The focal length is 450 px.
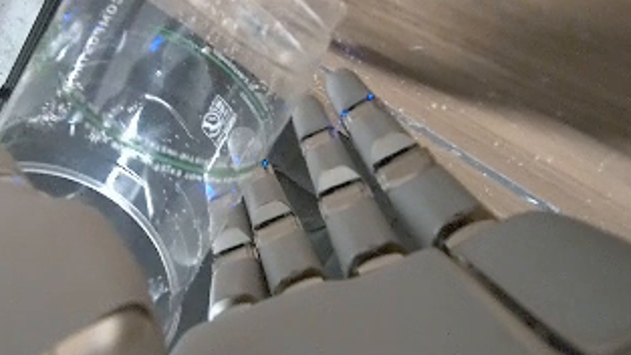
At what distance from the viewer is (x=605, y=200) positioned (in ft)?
0.547

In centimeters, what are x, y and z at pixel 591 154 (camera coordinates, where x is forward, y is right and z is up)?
(13.8, 7.2, 0.6)

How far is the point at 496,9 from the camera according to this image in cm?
10.1

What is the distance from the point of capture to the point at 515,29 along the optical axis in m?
0.103

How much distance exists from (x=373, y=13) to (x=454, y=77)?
32 millimetres

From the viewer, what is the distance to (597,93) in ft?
0.352

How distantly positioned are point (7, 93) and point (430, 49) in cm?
103.4

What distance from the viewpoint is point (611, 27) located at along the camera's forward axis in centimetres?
8.5

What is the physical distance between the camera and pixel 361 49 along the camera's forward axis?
186 mm

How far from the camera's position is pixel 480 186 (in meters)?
0.283

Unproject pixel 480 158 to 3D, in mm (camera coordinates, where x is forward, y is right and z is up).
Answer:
(220, 71, 8)

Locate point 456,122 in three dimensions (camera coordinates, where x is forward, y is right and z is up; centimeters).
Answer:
(19.5, 5.4, 2.1)

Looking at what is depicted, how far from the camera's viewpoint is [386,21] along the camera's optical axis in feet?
0.468

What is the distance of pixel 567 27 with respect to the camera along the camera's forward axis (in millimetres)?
92
